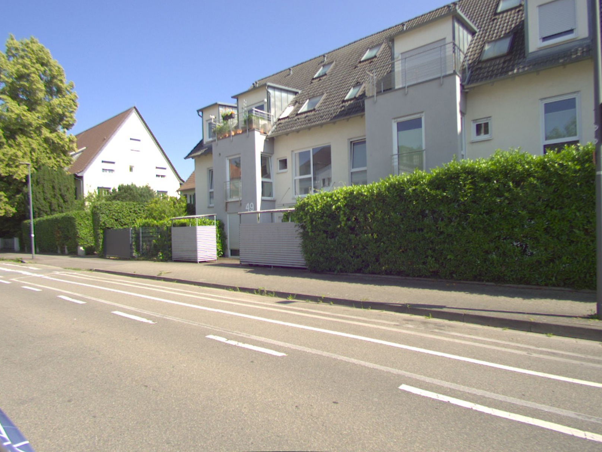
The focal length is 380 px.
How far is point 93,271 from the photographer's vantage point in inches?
679

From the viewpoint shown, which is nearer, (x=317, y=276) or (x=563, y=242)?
(x=563, y=242)

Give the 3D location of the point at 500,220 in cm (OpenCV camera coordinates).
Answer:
(432, -12, 830)

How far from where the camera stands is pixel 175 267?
1615cm

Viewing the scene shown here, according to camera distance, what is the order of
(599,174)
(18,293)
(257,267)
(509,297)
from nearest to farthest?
1. (599,174)
2. (509,297)
3. (18,293)
4. (257,267)

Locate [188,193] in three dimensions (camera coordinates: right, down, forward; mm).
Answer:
(-11517, -3281, 38096)

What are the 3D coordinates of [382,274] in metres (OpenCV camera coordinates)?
(2.24, 1.30, 10.51)

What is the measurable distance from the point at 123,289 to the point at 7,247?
1329 inches

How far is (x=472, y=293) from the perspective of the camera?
8402mm

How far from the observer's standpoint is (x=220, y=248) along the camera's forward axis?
19750 mm

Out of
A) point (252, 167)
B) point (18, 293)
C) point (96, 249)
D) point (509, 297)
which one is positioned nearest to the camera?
point (509, 297)

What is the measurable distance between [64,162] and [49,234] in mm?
10119

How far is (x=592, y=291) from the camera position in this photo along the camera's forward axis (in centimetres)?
770

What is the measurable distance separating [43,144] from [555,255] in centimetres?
3848

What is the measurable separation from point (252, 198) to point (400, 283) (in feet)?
34.6

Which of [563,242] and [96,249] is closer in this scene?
[563,242]

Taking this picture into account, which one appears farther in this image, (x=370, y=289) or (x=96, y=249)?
(x=96, y=249)

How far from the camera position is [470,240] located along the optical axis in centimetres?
877

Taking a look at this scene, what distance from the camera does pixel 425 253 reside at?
950 cm

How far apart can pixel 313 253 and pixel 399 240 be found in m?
2.70

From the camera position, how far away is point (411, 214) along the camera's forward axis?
9455mm

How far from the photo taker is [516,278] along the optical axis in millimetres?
8397

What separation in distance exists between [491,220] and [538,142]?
5.85 metres
